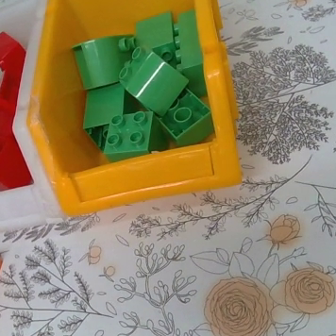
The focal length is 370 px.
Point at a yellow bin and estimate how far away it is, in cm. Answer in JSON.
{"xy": [141, 175], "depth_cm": 22.9}
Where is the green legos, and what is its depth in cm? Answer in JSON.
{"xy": [144, 98], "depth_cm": 25.8}
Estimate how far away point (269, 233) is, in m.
0.228
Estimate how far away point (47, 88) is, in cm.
24.4
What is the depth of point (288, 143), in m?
0.250
